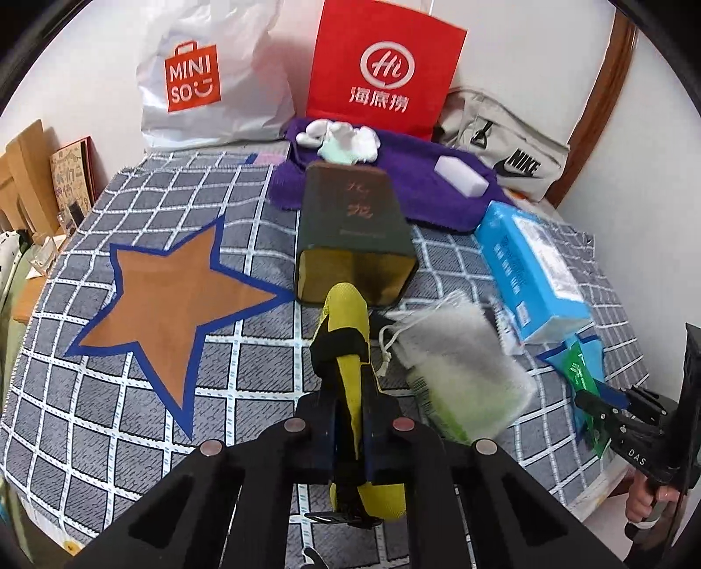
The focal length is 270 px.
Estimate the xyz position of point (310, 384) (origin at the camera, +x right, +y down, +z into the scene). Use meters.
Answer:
(-0.023, 0.052, 0.168)

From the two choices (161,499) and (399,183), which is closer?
(161,499)

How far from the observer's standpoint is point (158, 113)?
0.24 meters

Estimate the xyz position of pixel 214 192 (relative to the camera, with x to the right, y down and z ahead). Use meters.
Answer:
(-0.150, -0.128, 0.262)

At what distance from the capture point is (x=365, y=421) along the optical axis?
7.9 centimetres

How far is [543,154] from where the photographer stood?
396 mm

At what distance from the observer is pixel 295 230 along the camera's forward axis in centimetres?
25.4

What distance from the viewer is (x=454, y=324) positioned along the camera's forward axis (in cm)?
19.3

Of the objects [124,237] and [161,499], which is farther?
[124,237]

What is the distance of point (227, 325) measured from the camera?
7.03 inches

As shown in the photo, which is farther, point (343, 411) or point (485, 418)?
point (485, 418)

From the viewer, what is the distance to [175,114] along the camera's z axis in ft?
0.82

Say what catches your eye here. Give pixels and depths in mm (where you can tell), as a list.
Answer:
- dark tin (354,236): 166 mm
- blue tissue pack (529,275): 211 mm
- orange star (171,297): 180 mm
- purple towel (415,192)
- green packet (579,367)
- mesh bag (460,367)

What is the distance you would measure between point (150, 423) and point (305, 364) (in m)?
0.12

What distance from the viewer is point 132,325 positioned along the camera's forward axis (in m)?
0.16

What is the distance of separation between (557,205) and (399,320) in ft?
2.63

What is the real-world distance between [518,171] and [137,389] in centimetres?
65.7

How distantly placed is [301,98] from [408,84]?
0.609 feet
